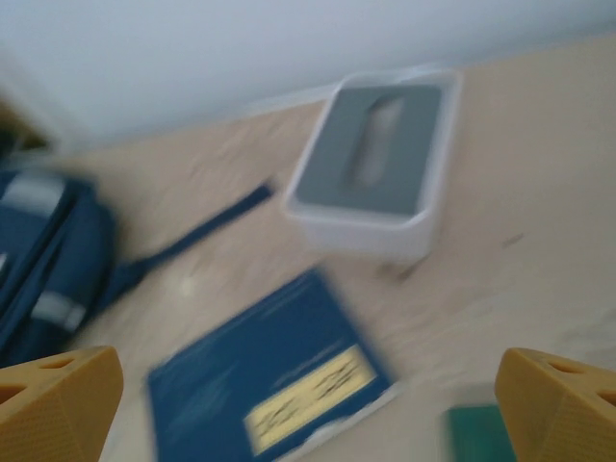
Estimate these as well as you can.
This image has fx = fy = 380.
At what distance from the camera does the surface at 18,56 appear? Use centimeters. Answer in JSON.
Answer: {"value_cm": 51.3}
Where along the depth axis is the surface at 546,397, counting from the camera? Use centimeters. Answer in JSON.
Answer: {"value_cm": 7.6}
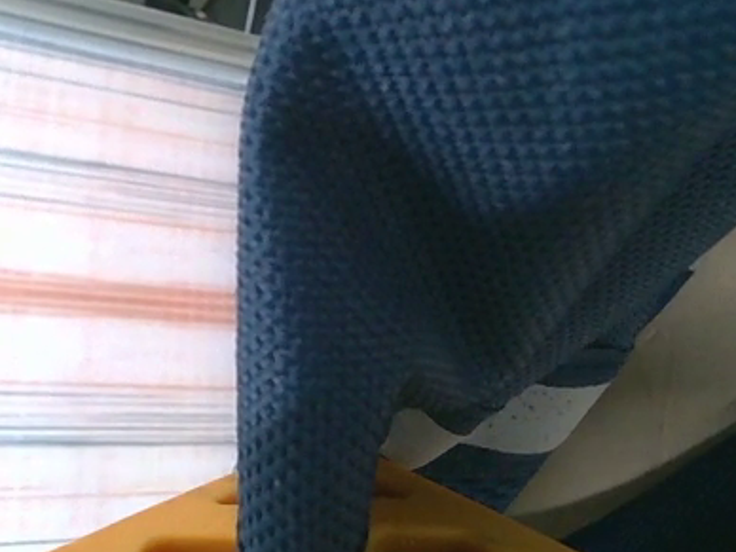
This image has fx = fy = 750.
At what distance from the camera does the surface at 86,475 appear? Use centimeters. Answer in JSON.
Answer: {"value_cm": 57.6}
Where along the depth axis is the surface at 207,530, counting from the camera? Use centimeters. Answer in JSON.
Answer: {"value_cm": 7.3}
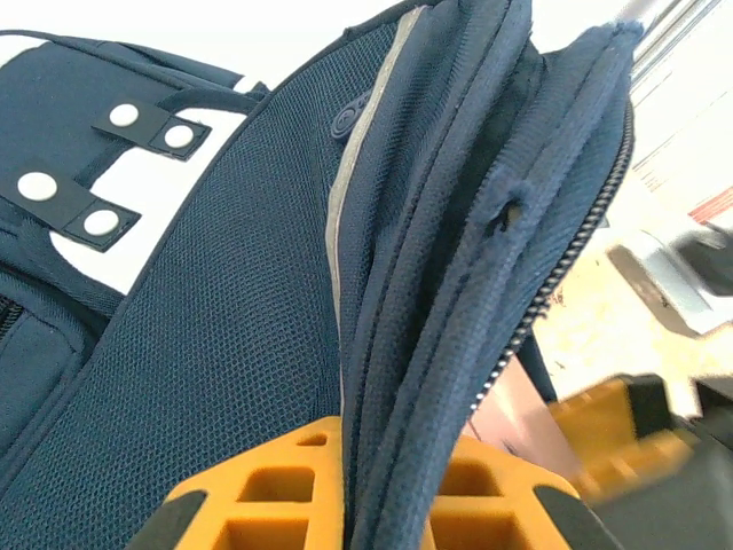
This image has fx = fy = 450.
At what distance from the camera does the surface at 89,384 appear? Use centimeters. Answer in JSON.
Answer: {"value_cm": 14.6}
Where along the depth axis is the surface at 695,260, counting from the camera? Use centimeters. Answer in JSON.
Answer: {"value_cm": 14.7}
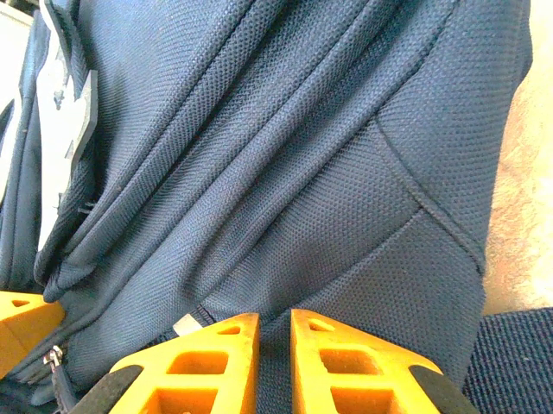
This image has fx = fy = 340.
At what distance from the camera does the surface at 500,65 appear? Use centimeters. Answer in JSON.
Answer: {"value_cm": 6.8}
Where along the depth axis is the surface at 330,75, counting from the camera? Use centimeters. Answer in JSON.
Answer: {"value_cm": 7.5}
